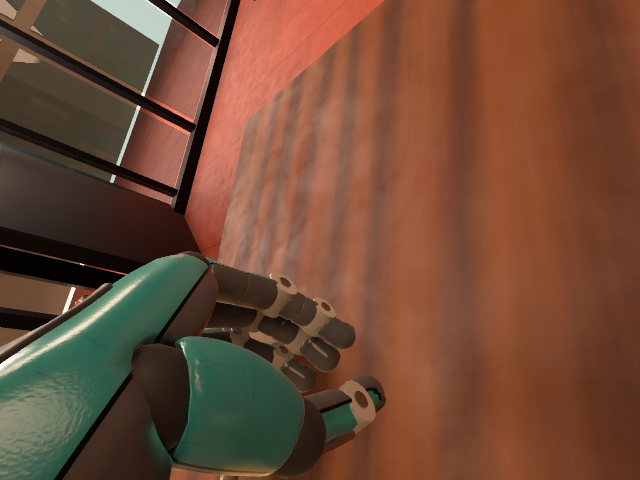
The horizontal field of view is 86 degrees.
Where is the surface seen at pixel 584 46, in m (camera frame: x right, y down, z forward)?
(0.122, -0.089, 0.157)

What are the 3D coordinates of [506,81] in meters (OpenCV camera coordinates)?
(0.099, -0.084, 0.182)

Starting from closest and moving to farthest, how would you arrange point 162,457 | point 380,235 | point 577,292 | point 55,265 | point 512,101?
point 162,457, point 577,292, point 512,101, point 380,235, point 55,265

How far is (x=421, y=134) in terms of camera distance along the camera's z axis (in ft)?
0.707

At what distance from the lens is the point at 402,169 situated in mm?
218

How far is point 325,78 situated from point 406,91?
0.121m

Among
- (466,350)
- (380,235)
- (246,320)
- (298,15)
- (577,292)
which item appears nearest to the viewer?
(246,320)

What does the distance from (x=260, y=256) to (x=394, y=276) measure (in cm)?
15.6

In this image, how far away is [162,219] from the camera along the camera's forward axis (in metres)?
1.821

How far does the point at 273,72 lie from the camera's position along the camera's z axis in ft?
5.682

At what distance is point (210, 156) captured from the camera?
2.075 meters

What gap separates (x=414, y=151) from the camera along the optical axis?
215mm

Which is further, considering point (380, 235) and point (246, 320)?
point (380, 235)

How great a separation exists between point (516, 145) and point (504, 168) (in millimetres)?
12

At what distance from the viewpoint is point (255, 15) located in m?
2.318

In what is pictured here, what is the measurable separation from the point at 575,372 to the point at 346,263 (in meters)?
0.133

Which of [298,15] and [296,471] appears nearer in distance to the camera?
[296,471]

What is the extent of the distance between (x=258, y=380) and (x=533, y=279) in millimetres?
131

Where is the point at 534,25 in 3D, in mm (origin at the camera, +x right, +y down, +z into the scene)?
(113, -113, 180)

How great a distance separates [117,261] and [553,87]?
1.363 metres

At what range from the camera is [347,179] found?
0.257 meters

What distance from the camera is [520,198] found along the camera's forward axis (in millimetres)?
157

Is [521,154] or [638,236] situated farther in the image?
[521,154]
